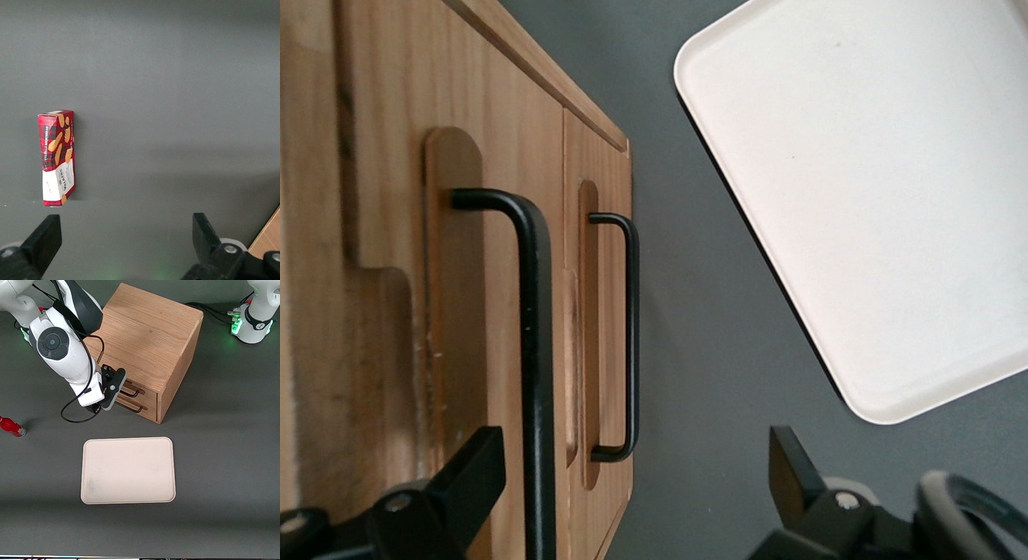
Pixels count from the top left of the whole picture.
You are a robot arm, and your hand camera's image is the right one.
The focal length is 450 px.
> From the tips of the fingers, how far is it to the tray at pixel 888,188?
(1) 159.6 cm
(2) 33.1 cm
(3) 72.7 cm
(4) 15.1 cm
(2) 33.1 cm
